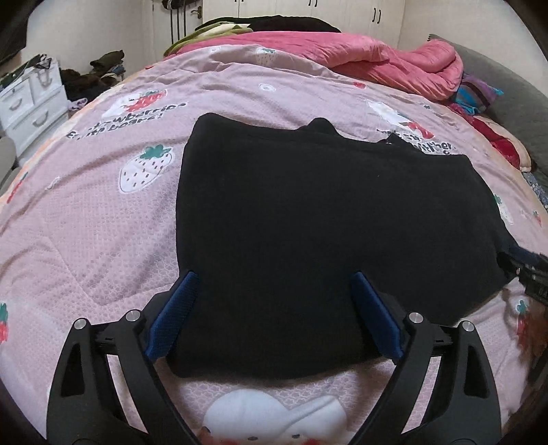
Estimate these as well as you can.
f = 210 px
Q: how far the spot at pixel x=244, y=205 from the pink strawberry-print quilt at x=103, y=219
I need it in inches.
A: approx 5.1 inches
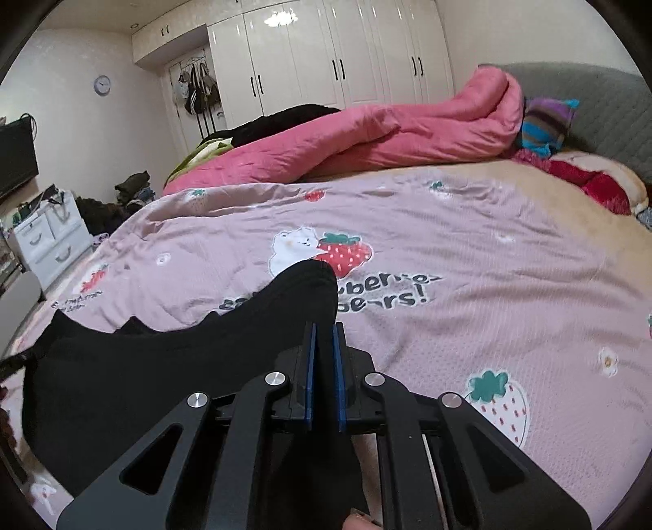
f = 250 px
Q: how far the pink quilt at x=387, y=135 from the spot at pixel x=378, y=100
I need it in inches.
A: approx 68.6 inches
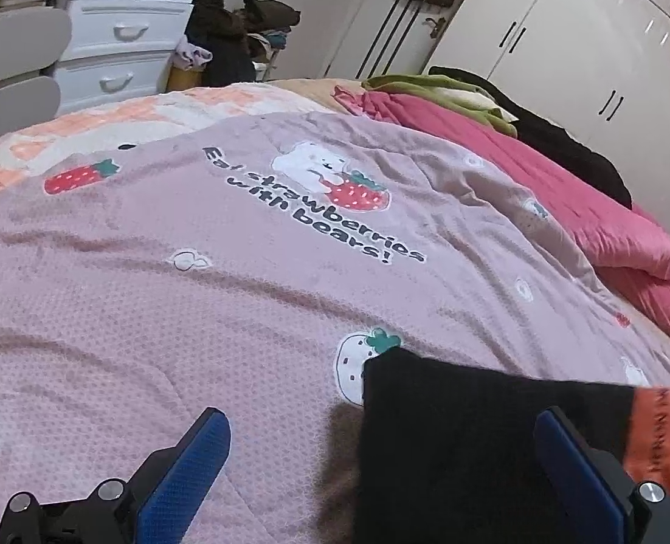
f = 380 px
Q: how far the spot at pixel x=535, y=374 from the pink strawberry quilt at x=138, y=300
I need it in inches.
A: approx 13.5 inches
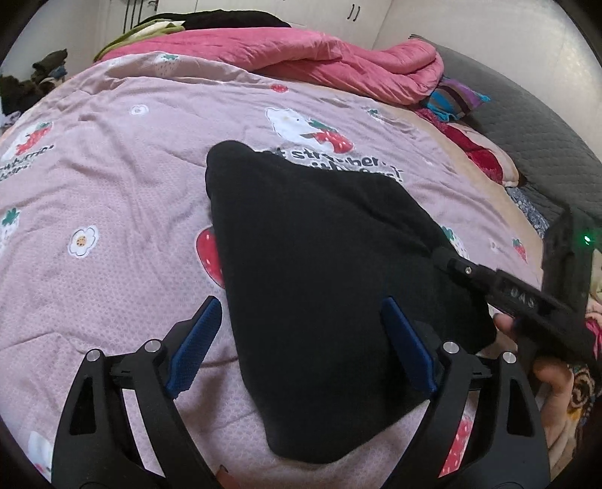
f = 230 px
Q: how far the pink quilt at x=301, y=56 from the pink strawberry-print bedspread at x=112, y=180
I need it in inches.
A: approx 29.0 inches
